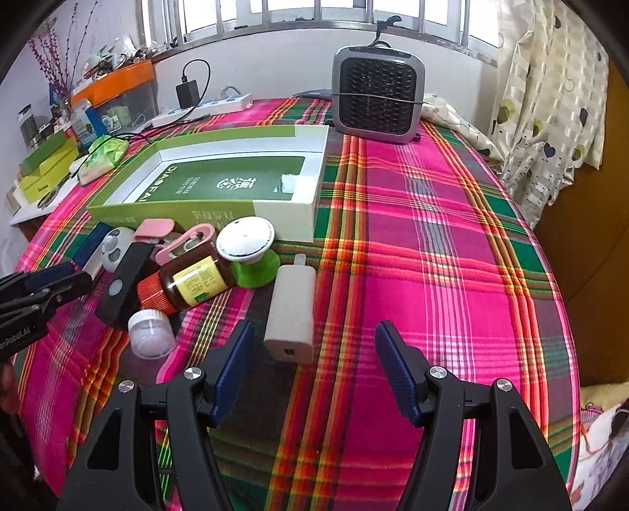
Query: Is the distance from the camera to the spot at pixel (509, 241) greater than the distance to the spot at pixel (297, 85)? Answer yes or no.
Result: no
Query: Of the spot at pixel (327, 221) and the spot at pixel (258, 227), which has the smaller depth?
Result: Pretty sure it's the spot at pixel (258, 227).
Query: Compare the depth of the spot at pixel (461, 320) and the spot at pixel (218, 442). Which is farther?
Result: The spot at pixel (461, 320) is further away.
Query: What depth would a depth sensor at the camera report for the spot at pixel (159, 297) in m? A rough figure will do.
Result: It's 0.12 m away.
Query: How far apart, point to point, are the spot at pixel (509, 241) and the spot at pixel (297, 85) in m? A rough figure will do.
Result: Approximately 0.65 m.
